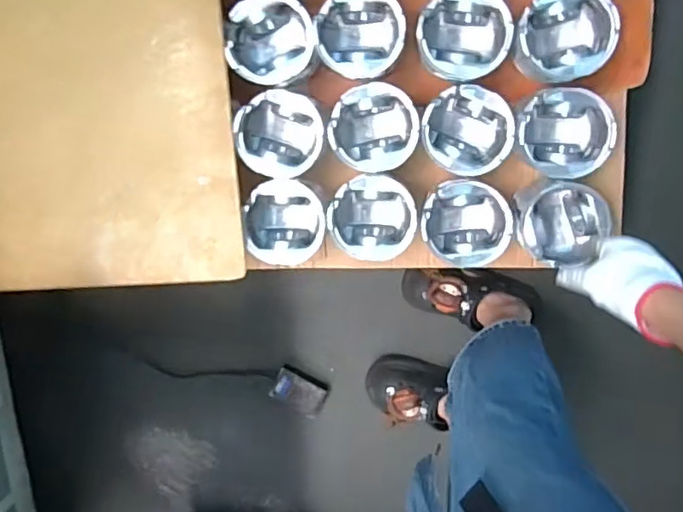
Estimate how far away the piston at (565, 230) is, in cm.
78.3
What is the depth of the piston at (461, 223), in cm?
77.8
